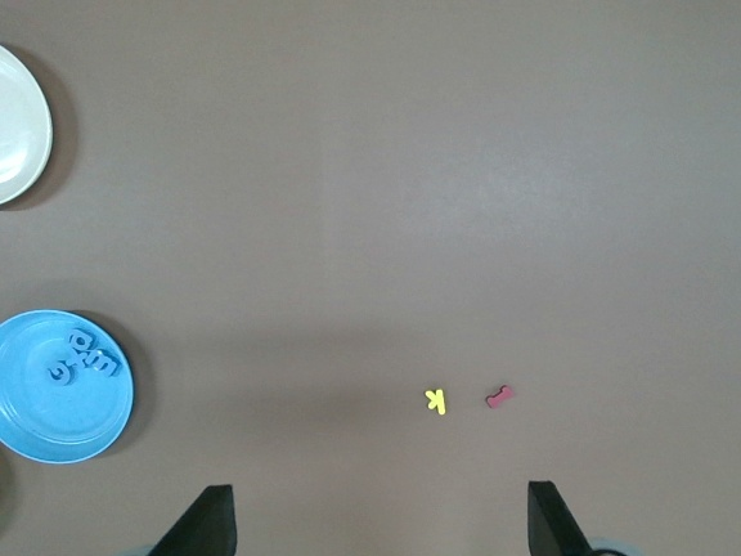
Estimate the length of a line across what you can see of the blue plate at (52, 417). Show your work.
Physical size ≈ 19.6 cm
Opposite edges: (67, 312), (67, 462)
Apparent size = 462 - 312 = 150 px
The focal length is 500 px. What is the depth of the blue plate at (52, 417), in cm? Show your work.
Depth = focal length * physical size / apparent size = 500 * 19.6 / 150 = 65.3 cm
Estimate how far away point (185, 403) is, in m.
0.648
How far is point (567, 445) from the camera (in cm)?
65.3
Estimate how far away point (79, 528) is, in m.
0.671
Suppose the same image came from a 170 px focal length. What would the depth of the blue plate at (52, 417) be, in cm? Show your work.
Depth = focal length * physical size / apparent size = 170 * 19.6 / 150 = 22.2 cm
